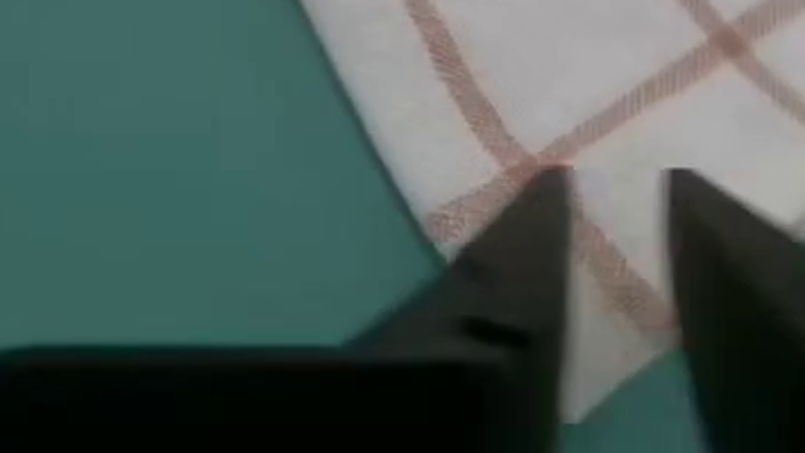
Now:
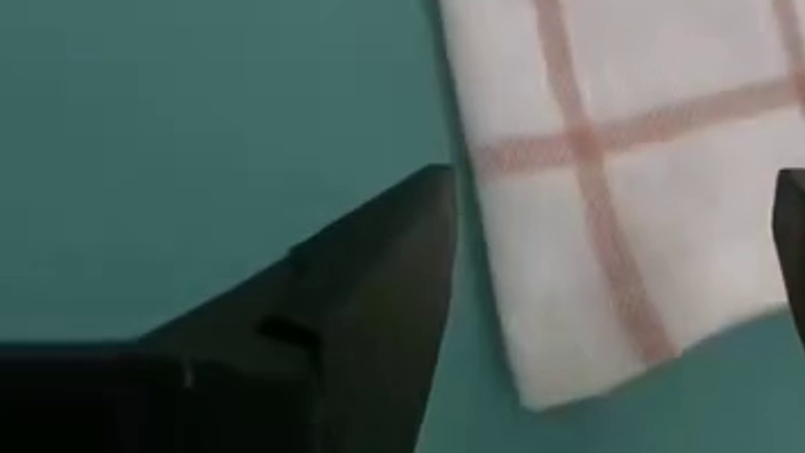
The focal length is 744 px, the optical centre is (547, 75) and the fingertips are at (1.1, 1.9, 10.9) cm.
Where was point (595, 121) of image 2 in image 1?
[533, 152]
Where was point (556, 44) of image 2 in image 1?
[475, 104]
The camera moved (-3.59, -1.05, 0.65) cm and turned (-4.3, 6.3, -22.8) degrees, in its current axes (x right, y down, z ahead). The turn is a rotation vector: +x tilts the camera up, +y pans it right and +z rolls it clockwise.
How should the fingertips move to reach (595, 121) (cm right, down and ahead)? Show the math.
Same point in image 1: (533, 152)
Lens distortion: small
Corrected for the turn = (533, 152) rotated by (4.3, -6.3, 22.8) degrees = (435, 70)
Shift in x = 435 - 595 = -160 px
Pixels from centre = 435 - 547 = -112 px
Depth = (focal length × move right - pixels from centre × move ahead) / shift = (744 × (-3.59) - (-112) × 0.65) / (-160) = (-2670.96 - (-72.8)) / (-160) = -2598.16 / (-160) = 16.2 cm
Right of the camera = (x - centre x) × depth / focal length = (595 - 547) × 16.2 / 744 = 1.0 cm
Down from the camera = (y - centre y) × depth / focal length = (121 - 75) × 16.2 / 744 = 1.0 cm
Offset = (right, down, depth) - fingertips = (1.0, 1.0, 16.2) - (1.1, 1.9, 10.9) = (-0.1, -0.9, 5.3) cm
Between the fingers? no
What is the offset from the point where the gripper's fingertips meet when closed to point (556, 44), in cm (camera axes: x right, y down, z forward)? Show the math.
Same point in image 1: (475, 104)
Lens distortion: small
Corrected for the turn = (475, 104) rotated by (4.3, -6.3, 22.8) degrees = (398, 3)
Shift in x = 398 - 556 = -158 px
Pixels from centre = 398 - 547 = -149 px
Depth = (focal length × move right - pixels from centre × move ahead) / shift = (744 × (-3.59) - (-149) × 0.65) / (-158) = (-2670.96 - (-96.85)) / (-158) = -2574.11 / (-158) = 16.3 cm
Right of the camera = (x - centre x) × depth / focal length = (556 - 547) × 16.3 / 744 = 0.2 cm
Down from the camera = (y - centre y) × depth / focal length = (44 - 75) × 16.3 / 744 = -0.7 cm
Offset = (right, down, depth) - fingertips = (0.2, -0.7, 16.3) - (1.1, 1.9, 10.9) = (-0.9, -2.6, 5.4) cm
Between the fingers? no
